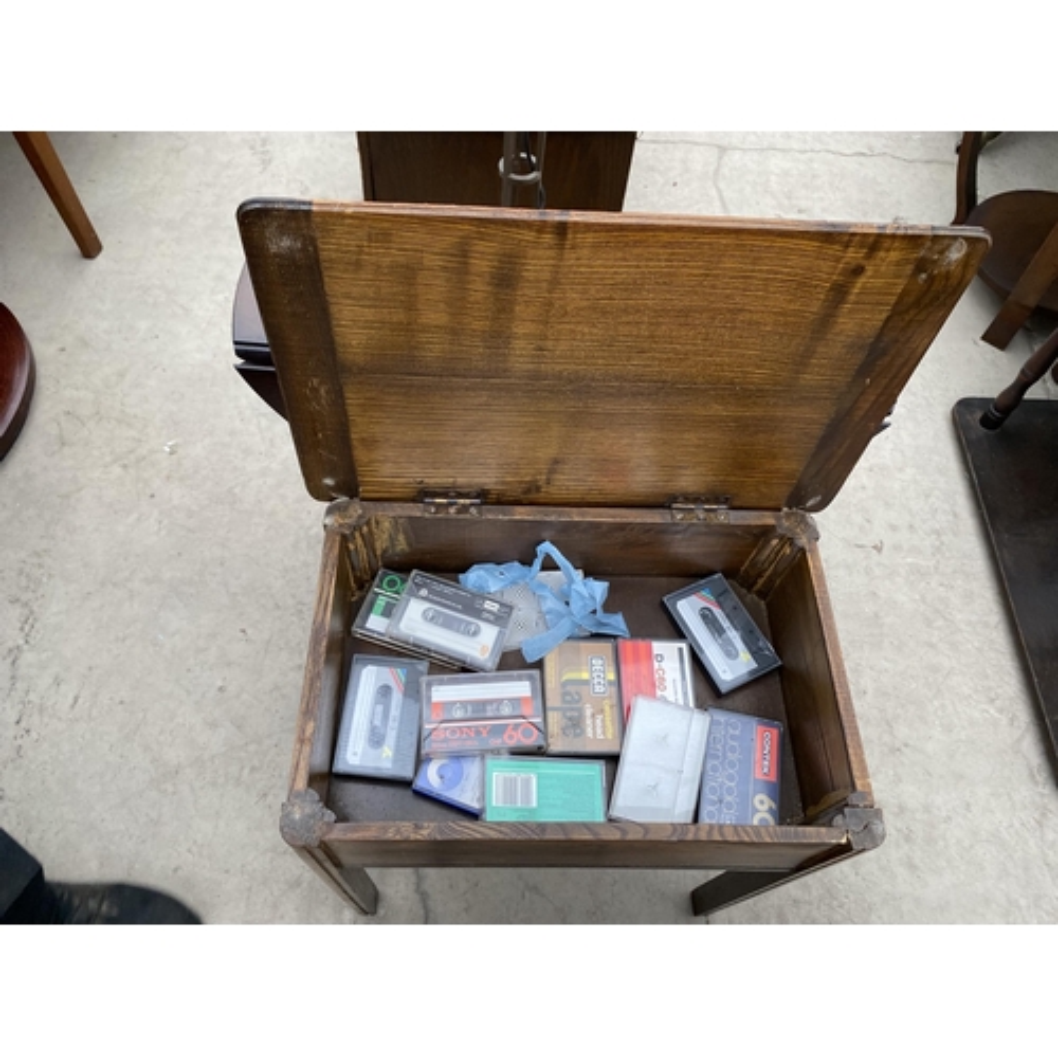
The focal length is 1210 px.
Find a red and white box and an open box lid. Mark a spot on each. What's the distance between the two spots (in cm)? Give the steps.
Red and white box: at (654, 671), depth ≈ 111.2 cm
Open box lid: at (589, 352), depth ≈ 92.2 cm
Gap across the image ≈ 27.4 cm
Depth gap = 111.2 - 92.2 = 19.0 cm
Total distance = √(gap across the image² + depth gap²) = √(27.4² + 19.0²) = 33.3 cm
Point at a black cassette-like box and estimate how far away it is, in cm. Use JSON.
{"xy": [722, 633], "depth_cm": 113.4}
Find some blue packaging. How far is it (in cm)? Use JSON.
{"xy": [741, 771], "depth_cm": 106.7}
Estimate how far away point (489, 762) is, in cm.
105.3
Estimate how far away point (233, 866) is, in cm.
131.2
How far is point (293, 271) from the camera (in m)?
0.860
